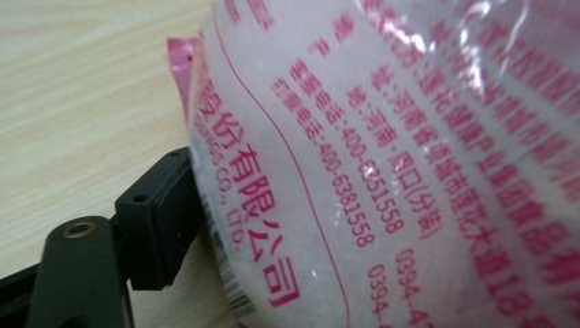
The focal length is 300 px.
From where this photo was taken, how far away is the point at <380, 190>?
6.1 centimeters
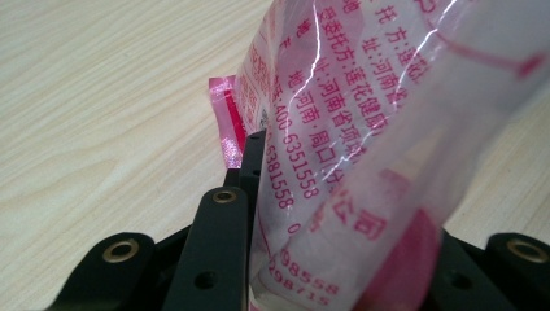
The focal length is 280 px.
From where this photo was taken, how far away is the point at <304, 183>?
7.5 centimeters
